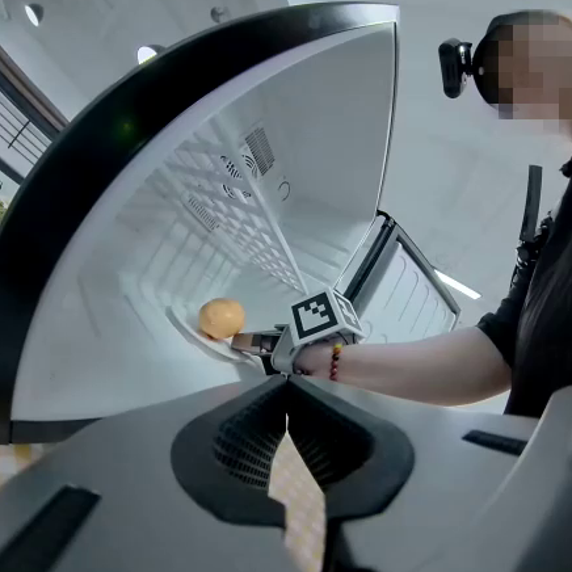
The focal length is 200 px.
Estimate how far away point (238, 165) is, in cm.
12.4
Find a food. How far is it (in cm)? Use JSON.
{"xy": [221, 316], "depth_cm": 28.4}
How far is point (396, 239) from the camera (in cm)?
42.1
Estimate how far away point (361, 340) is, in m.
0.24
